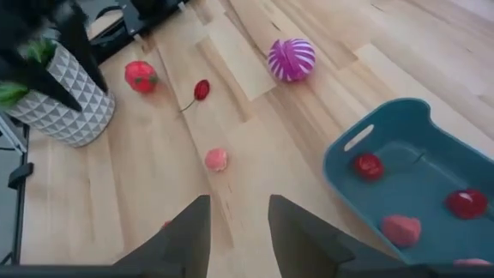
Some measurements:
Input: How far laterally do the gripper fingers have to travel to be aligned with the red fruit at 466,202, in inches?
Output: right 7.3
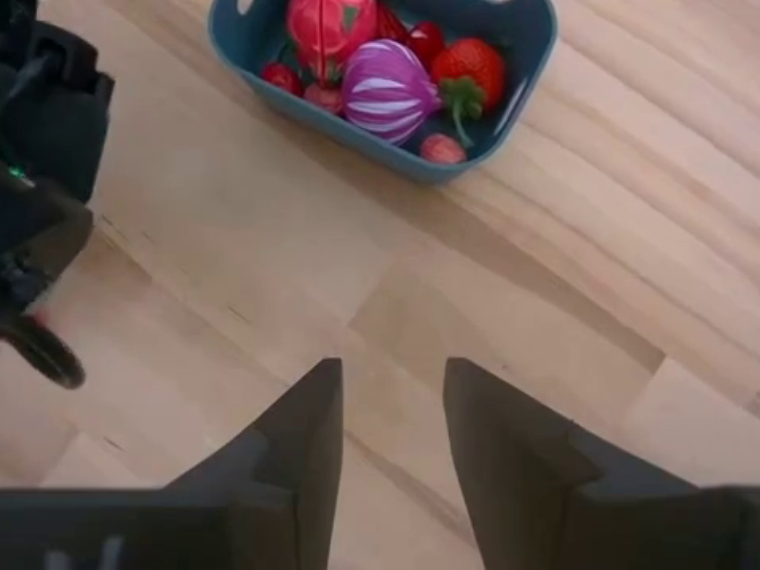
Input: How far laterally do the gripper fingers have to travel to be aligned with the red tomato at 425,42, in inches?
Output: right 1.1
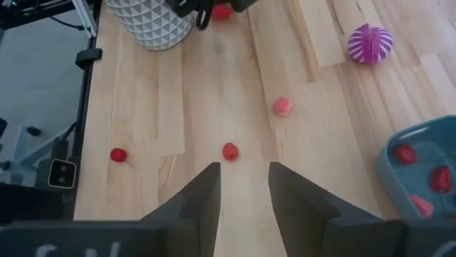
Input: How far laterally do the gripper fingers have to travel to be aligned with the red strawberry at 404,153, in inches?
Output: right 8.2
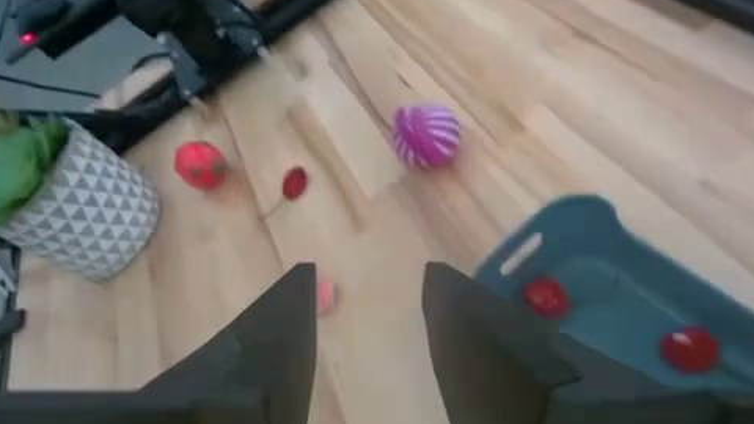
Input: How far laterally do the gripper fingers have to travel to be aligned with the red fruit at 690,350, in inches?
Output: right 7.0
